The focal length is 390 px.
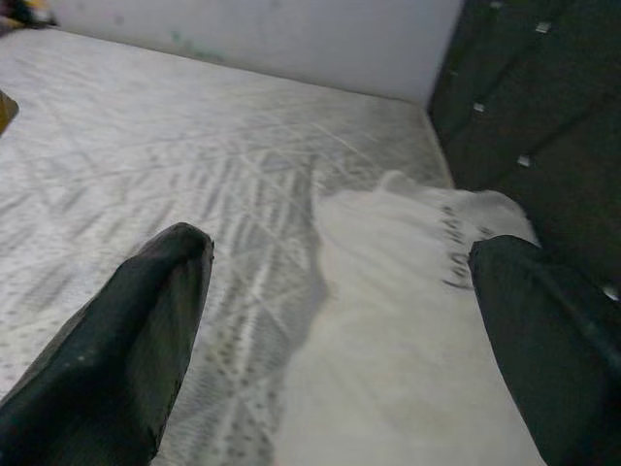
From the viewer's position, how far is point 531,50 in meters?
0.671

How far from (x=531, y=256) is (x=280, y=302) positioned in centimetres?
50.3

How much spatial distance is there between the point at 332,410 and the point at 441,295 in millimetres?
154

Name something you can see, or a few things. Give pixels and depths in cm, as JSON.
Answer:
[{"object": "pillow", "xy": [408, 321], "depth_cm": 37.5}]

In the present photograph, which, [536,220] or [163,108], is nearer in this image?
[536,220]

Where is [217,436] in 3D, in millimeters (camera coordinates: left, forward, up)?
(96, 415, -218)

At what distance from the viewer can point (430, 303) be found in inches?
15.24

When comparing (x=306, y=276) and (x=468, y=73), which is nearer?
(x=306, y=276)

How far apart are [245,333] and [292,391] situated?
16.0 centimetres

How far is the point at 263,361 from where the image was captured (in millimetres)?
491

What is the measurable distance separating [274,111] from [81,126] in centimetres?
46.2

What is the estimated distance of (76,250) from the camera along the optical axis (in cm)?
57.5

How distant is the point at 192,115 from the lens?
972mm

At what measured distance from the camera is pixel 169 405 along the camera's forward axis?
7.9cm

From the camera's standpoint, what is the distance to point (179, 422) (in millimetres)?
418

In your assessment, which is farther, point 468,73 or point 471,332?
point 468,73

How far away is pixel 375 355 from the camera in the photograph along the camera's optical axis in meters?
0.357

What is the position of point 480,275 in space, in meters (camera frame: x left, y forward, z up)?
(-0.044, 0.100, -0.012)
